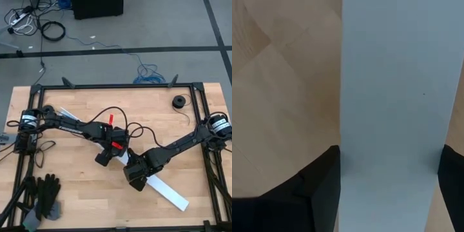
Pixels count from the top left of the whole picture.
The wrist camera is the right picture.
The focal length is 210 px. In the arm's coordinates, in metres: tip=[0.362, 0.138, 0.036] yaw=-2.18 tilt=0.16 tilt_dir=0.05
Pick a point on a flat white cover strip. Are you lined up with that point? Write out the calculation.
Flat white cover strip: at (401, 84)
Where the gripper would land: (387, 152)
Error right in the image ~ 0.005 m
Error up in the image ~ 0.036 m
Image right, in the arm's axes = (cos(yaw), sin(yaw)) = (cos(-2.18), sin(-2.18)) = (-0.572, -0.820)
Image up, in the arm's axes = (-sin(yaw), cos(yaw)) = (0.820, -0.572)
Move = error right * image right + error up * image up = 0.005 * (-0.572, -0.820) + 0.036 * (0.820, -0.572) = (0.027, -0.025) m
Goal = tip + move = (0.362, 0.138) + (0.027, -0.025) = (0.389, 0.113) m
Distance to move = sqrt(0.027**2 + (-0.025)**2) = 0.037 m
Lined up (within 0.02 m)? 0.037 >= 0.02, so no
